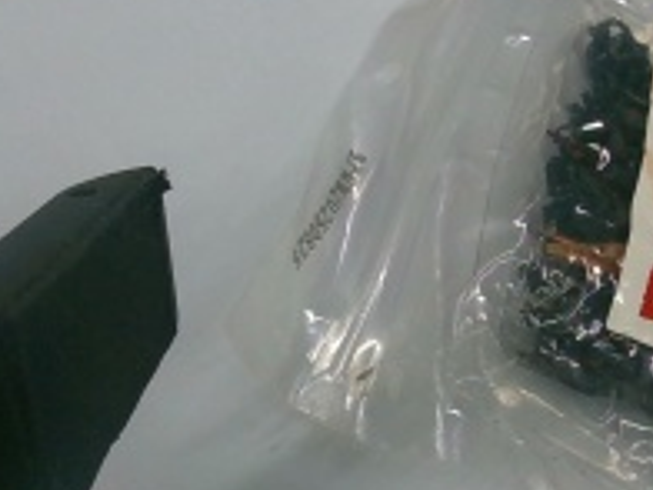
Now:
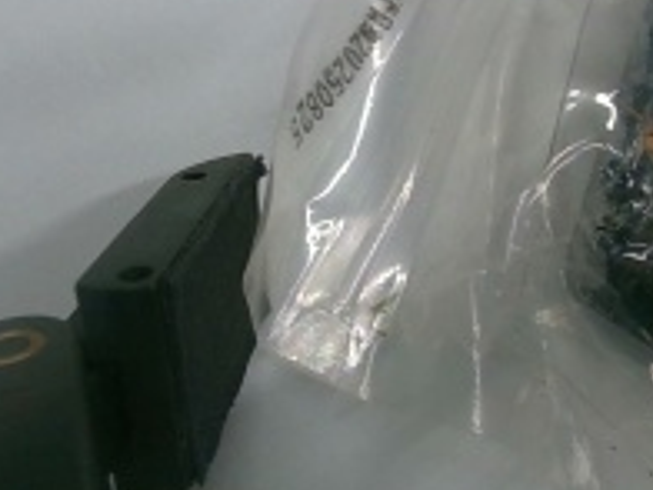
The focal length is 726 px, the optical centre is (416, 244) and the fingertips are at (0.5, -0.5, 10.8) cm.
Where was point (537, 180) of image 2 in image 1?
[470, 285]
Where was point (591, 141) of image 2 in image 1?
[507, 254]
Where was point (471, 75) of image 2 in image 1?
[424, 215]
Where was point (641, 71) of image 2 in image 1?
[542, 195]
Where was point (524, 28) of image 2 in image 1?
[451, 184]
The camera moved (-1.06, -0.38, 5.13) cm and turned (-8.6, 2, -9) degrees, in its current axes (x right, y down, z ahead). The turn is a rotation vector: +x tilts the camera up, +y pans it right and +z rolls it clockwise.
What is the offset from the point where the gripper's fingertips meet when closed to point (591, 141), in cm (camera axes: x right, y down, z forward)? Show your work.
Same point in image 1: (507, 254)
Lens distortion: small
Corrected for the turn = (507, 254) rotated by (8.6, -2, 9) degrees = (488, 157)
Parallax in x = 488 - 591 = -103 px
Pixels from centre = 488 - 416 = 72 px
Depth = (focal length · move right - pixels from centre · move ahead) / parallax = (726 · (-1.06) - 72 · 5.13) / (-103) = (-769.56 - 369.36) / (-103) = -1138.92 / (-103) = 11.1 cm
Right of the camera = (x - centre x) · depth / focal length = (591 - 416) · 11.1 / 726 = 2.7 cm
Down from the camera = (y - centre y) · depth / focal length = (141 - 244) · 11.1 / 726 = -1.6 cm
From the fingertips = (right, down, depth) - fingertips = (2.7, -1.6, 11.1) - (0.5, -0.5, 10.8) = (2.2, -1.1, 0.3) cm
Between the fingers? maybe
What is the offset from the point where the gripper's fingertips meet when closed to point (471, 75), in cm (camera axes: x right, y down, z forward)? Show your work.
Same point in image 1: (424, 215)
Lens distortion: small
Corrected for the turn = (424, 215) rotated by (8.6, -2, 9) degrees = (412, 104)
Parallax in x = 412 - 471 = -59 px
Pixels from centre = 412 - 416 = -4 px
Depth = (focal length · move right - pixels from centre · move ahead) / parallax = (726 · (-1.06) - (-4) · 5.13) / (-59) = (-769.56 - (-20.52)) / (-59) = -749.04 / (-59) = 12.7 cm
Right of the camera = (x - centre x) · depth / focal length = (471 - 416) · 12.7 / 726 = 1.0 cm
Down from the camera = (y - centre y) · depth / focal length = (75 - 244) · 12.7 / 726 = -3.0 cm
From the fingertips = (right, down, depth) - fingertips = (1.0, -3.0, 12.7) - (0.5, -0.5, 10.8) = (0.5, -2.5, 1.9) cm
Between the fingers? no
